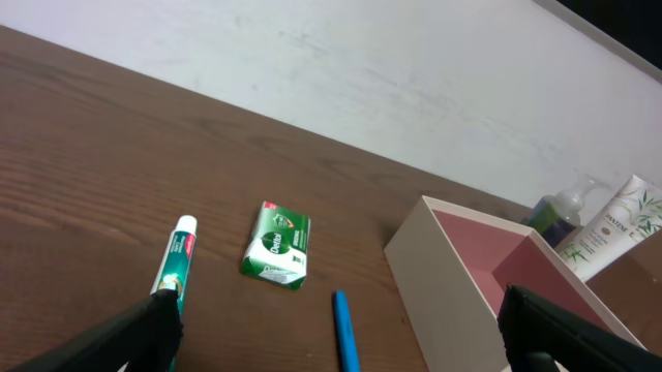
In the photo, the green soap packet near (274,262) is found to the left of the gripper.
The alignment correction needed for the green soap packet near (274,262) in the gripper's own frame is 52 millimeters to the left and 120 millimeters down.
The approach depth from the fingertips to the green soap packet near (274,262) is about 167 millimeters.
